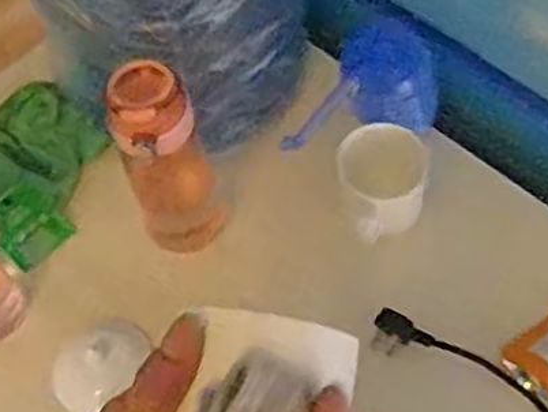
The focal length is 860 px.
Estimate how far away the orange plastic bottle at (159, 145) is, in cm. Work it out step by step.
Edge pixels: (129, 60), (197, 251)
Physical span ≈ 18.0 cm
Span in pixels = √((197 − 129)² + (251 − 60)²) = 203 px
Distance from the camera = focal length × physical span / span in pixels = 860 × 18.0 / 203 = 76.3 cm
